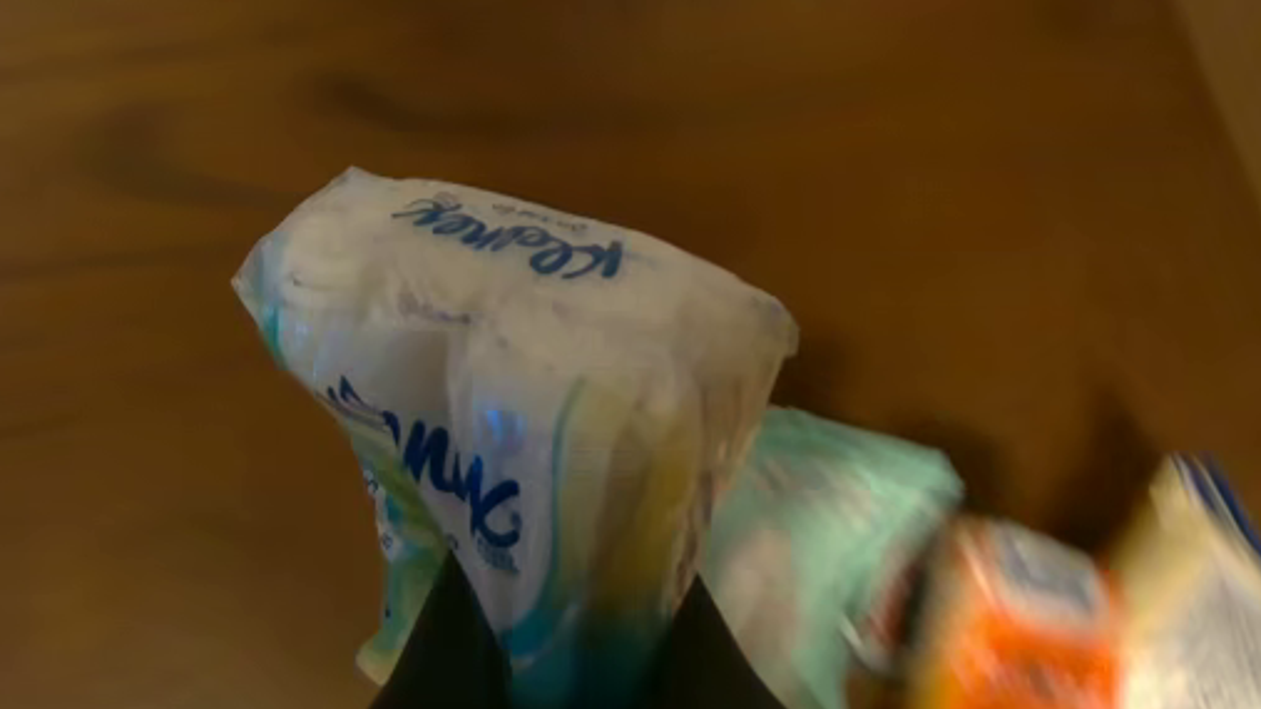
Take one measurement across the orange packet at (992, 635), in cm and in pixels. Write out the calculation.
True span ≈ 5.7 cm
Edges: (920, 633), (1119, 640)
Span in pixels = sqrt((1119 - 920)^2 + (640 - 633)^2) = 199 px
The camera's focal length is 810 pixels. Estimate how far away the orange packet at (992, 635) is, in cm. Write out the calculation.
Distance = focal length * true span / span in pixels = 810 * 5.7 / 199 = 23.2 cm
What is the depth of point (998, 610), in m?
0.240
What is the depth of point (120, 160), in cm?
26.6
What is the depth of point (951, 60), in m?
0.351
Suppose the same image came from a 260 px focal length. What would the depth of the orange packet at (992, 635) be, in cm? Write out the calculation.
Distance = focal length * true span / span in pixels = 260 * 5.7 / 199 = 7.4 cm
